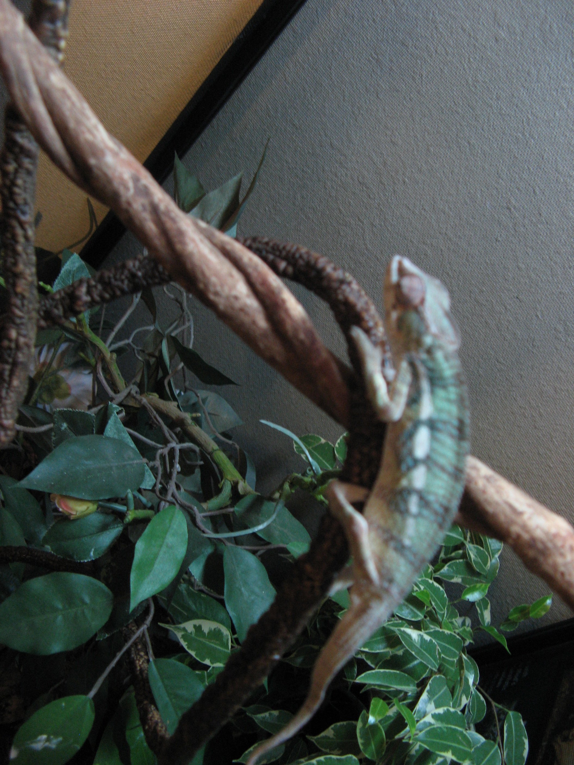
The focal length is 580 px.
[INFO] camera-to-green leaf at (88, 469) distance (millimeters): 248
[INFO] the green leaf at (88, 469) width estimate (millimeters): 27
